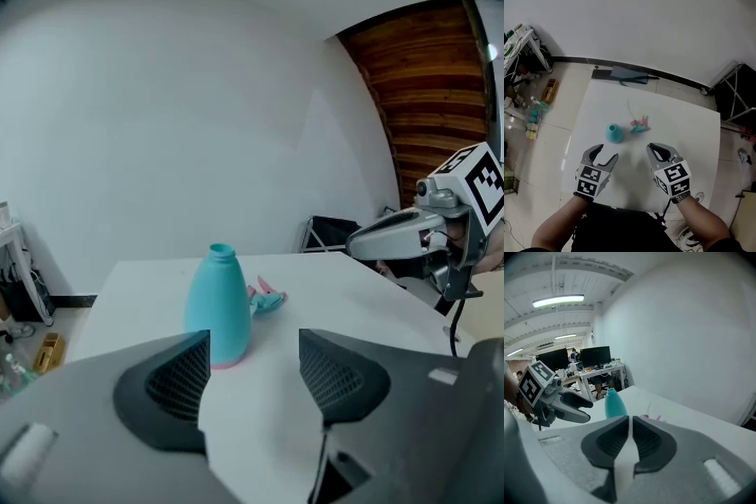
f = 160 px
Identify the one closer to the camera: the point at [192, 215] or the bottle at [216, 305].
The bottle at [216, 305] is closest.
Which one is more distant from the lens: the point at [367, 257] or the point at [380, 128]?
the point at [380, 128]
how far the point at [367, 216] from the bottle at [216, 305]
I get 224.6 centimeters.
Q: distance between the point at [123, 141] and the point at [367, 257]?
Just about 117.5 centimeters.
